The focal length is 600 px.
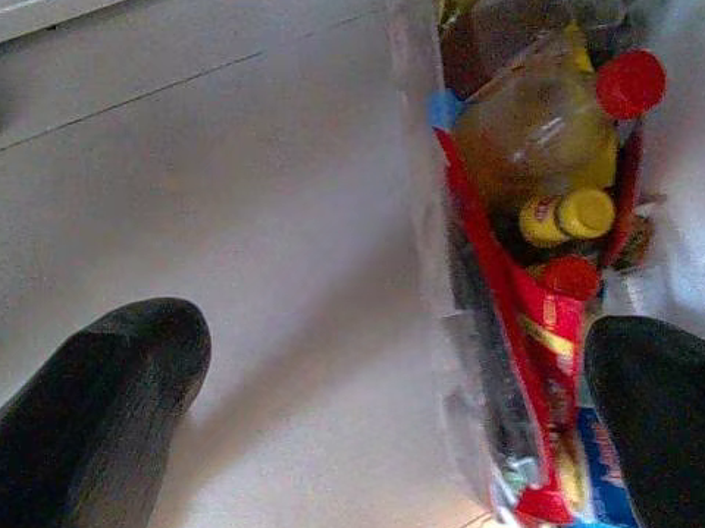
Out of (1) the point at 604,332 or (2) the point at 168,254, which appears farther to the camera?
(2) the point at 168,254

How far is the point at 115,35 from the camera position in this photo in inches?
22.77

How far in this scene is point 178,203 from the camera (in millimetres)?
591

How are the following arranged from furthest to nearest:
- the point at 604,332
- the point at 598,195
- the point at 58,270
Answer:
the point at 58,270
the point at 598,195
the point at 604,332

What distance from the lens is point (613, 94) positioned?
1.079 ft

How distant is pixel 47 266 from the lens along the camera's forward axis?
0.557m

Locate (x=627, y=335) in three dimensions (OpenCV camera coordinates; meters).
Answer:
(0.043, 0.011, 0.094)

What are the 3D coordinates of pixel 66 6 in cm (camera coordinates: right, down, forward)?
(-27.3, -24.5, 56.3)

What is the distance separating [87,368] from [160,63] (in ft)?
1.926

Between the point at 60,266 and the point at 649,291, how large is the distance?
20.13 inches

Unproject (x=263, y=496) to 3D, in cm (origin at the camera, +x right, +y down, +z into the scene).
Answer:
(-9.2, 24.1, 60.3)

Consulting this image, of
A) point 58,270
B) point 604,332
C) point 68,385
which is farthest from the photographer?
point 58,270

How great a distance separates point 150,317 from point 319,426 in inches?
22.00

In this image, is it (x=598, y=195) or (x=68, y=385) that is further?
(x=598, y=195)

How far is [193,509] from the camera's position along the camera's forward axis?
23.07 inches

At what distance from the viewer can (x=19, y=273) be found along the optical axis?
0.550 m

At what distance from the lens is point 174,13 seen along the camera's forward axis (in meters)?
0.597

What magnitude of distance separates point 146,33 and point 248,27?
103 millimetres

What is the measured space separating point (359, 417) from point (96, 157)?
1.230 feet

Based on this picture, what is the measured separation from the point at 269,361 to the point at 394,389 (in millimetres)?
139

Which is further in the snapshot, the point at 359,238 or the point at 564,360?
the point at 359,238

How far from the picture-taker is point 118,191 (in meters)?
0.576

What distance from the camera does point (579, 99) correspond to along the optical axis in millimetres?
348
